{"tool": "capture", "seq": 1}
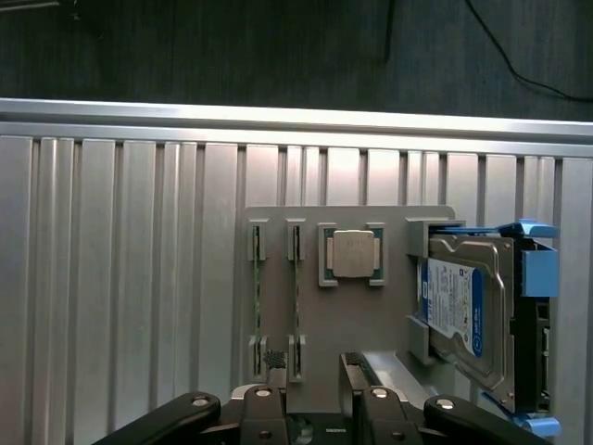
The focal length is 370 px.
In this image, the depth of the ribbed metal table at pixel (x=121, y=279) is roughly 35 centimeters.
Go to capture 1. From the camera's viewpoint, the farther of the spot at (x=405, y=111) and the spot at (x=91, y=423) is the spot at (x=405, y=111).
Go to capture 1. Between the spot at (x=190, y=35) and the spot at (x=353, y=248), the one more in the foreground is the spot at (x=353, y=248).
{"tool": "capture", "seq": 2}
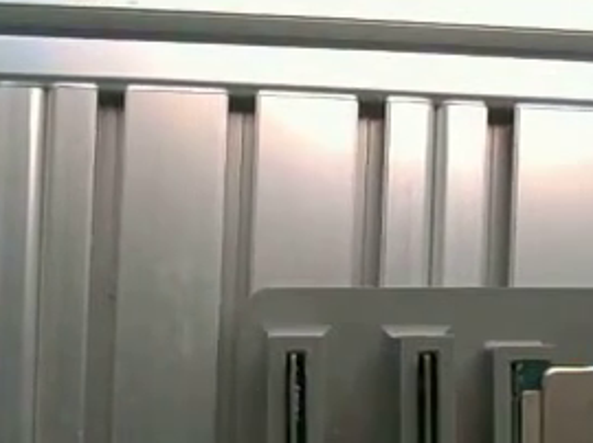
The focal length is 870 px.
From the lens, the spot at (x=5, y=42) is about 27 centimeters away.
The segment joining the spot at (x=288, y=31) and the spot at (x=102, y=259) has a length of 9 centimeters.
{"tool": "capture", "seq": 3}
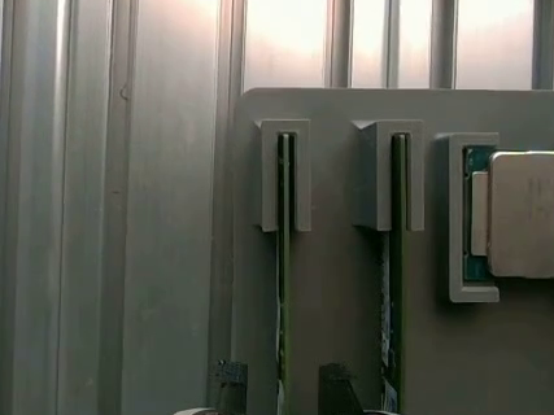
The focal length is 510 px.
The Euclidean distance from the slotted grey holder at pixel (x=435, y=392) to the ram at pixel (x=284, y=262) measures 8 centimeters.
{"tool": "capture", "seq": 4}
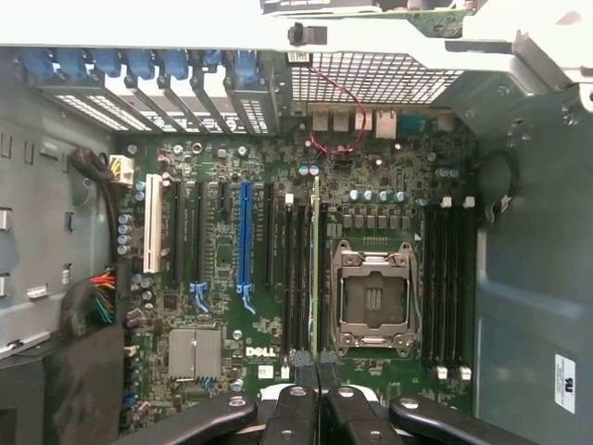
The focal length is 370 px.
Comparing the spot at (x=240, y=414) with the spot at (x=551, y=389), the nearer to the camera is the spot at (x=240, y=414).
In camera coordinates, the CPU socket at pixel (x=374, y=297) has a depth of 32 centimeters.
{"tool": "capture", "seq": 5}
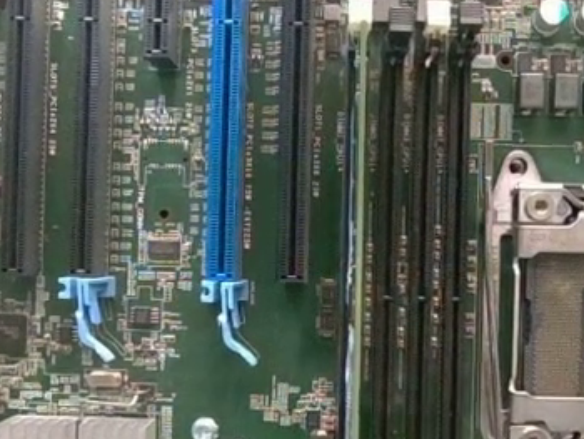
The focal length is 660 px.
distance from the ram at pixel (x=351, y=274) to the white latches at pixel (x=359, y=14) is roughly 8 centimeters
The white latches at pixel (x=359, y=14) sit 19 centimeters from the camera.
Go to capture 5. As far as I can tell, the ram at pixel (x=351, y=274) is 20 centimeters from the camera.
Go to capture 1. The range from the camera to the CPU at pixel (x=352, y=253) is 34 centimeters.
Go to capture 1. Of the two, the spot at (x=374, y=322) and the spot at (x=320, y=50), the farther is the spot at (x=320, y=50).
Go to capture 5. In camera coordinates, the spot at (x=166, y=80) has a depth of 21 centimeters.
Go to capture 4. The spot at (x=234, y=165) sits 33 centimeters from the camera.
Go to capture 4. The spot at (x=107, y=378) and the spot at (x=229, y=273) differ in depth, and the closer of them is the spot at (x=107, y=378).
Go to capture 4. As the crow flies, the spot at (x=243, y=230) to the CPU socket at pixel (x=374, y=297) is 13 centimeters.
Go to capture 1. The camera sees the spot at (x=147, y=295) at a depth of 35 centimeters.
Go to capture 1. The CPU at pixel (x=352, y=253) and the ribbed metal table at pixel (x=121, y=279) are 22 centimeters apart.
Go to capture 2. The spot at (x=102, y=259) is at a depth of 27 centimeters.
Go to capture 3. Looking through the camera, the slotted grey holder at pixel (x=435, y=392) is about 19 centimeters away.
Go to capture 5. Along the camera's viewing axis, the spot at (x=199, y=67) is 21 centimeters out.
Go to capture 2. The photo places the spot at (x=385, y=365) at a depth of 25 centimeters.
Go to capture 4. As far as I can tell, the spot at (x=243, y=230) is 32 centimeters from the camera.
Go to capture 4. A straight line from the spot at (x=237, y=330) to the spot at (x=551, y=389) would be 24 centimeters long.
